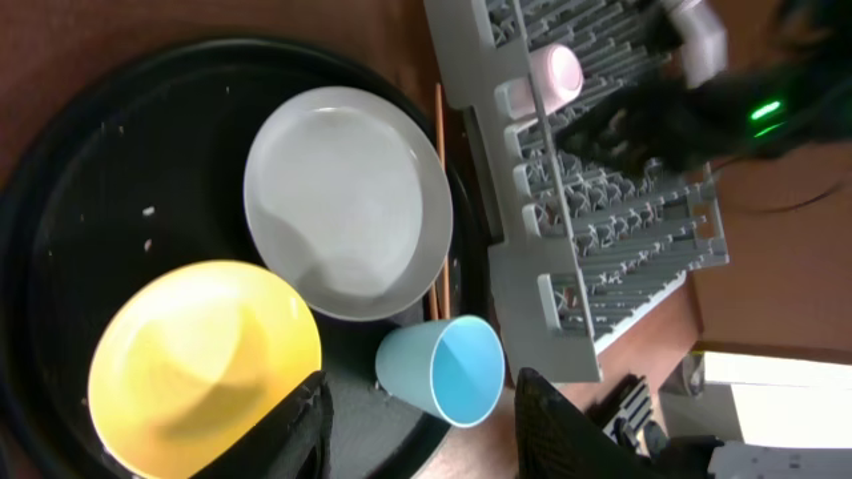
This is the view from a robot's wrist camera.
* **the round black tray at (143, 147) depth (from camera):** 268 mm
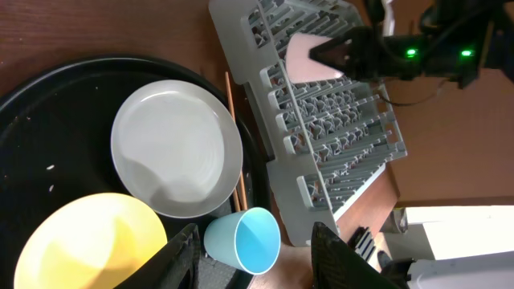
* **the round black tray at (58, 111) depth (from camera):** 275 mm
